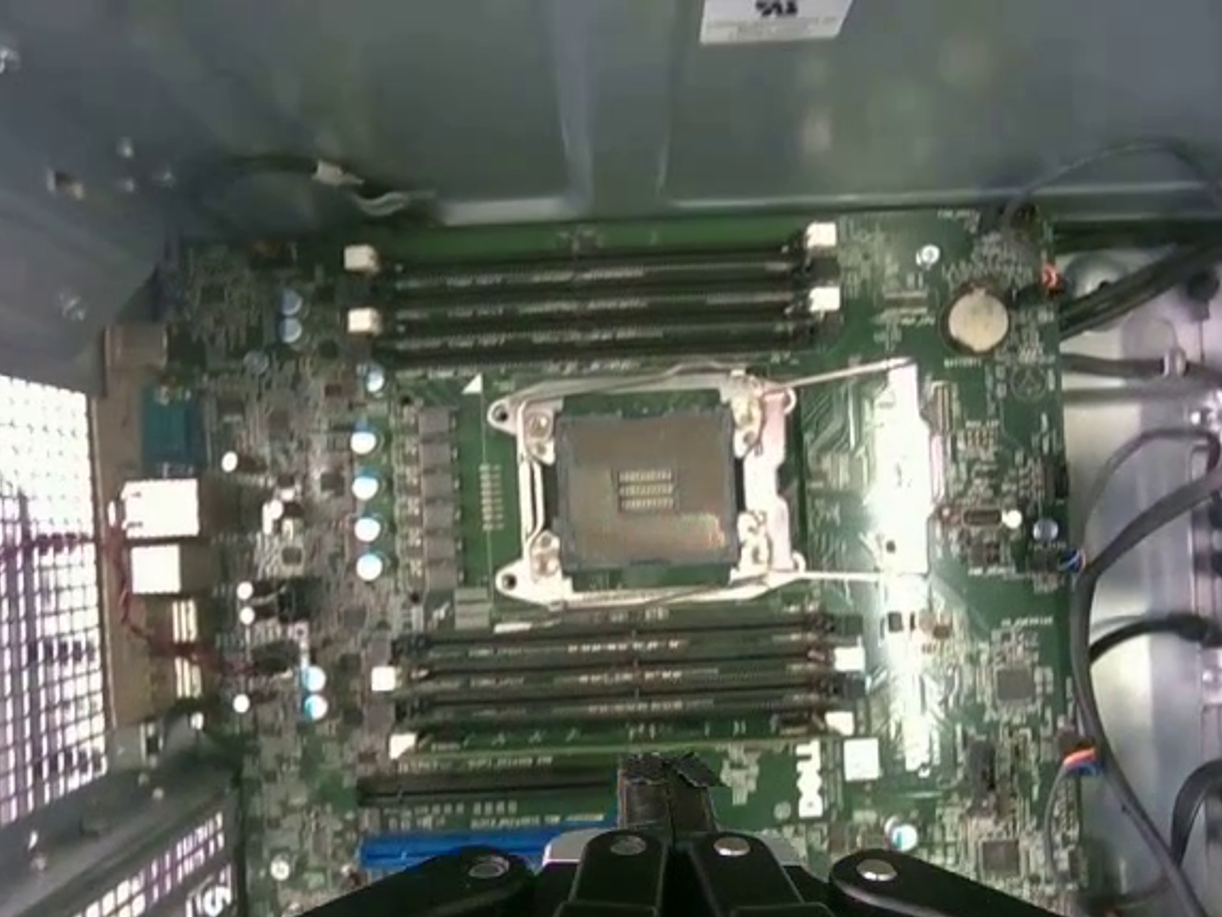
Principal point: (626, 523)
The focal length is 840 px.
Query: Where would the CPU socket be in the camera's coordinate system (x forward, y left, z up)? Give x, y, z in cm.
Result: (28.0, -0.8, 1.6)
